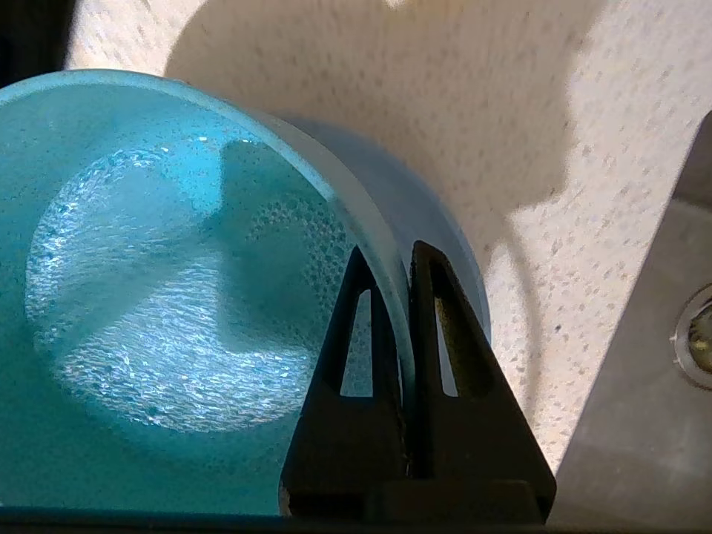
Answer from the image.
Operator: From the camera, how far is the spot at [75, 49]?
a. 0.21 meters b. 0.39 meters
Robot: a
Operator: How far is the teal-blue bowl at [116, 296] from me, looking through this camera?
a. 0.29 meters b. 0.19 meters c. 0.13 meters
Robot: b
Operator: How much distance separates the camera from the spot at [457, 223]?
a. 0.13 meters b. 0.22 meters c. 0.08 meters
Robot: b
